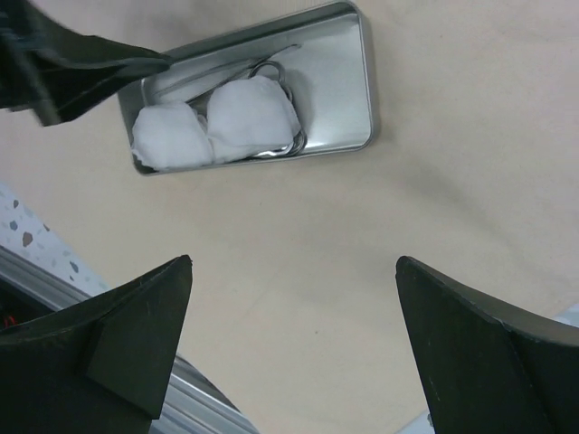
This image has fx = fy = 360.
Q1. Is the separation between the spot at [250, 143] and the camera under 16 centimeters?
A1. No.

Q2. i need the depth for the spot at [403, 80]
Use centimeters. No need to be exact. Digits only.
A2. 23

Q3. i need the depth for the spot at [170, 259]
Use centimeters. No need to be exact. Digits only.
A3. 34

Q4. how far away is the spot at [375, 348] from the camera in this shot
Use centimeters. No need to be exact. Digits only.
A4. 28

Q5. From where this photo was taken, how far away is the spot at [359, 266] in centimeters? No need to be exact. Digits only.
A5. 27

